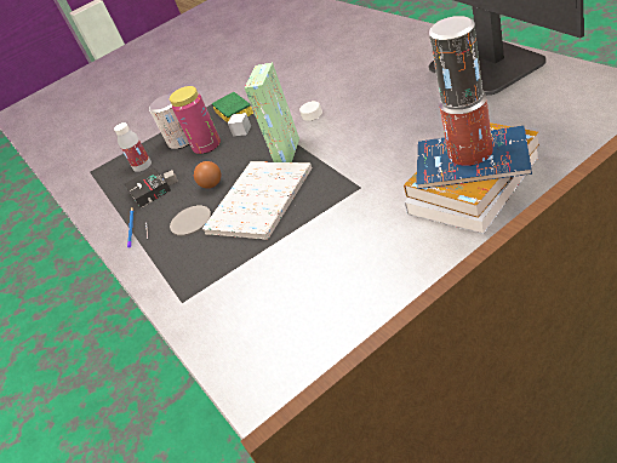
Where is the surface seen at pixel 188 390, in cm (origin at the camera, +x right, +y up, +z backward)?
(-38.0, -50.4, -201.9)

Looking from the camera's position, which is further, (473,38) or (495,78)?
(495,78)

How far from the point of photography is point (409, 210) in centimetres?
109.7

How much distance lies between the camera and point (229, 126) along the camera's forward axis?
4.818 feet

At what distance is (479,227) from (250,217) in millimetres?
430

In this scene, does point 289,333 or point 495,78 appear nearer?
point 289,333

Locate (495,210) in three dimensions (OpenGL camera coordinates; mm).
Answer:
(304, 35, -1032)

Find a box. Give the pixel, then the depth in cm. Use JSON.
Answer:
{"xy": [272, 113], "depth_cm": 125.7}

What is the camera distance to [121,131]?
4.686 feet

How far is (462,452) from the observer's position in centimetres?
90.4

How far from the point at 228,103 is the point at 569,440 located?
3.426 ft

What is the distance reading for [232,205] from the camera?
1254 millimetres

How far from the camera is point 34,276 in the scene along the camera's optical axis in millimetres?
2738

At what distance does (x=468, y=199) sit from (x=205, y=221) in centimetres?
52.3

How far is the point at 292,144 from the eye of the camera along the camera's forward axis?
4.422 feet

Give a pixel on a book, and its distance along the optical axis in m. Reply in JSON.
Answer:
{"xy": [257, 200], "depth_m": 1.242}

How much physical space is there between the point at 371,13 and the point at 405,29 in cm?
17.6

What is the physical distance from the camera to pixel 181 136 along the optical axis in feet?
4.889

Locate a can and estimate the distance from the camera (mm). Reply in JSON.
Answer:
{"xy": [456, 61], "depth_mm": 929}

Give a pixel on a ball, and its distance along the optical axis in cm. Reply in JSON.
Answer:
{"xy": [207, 175], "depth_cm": 130.9}
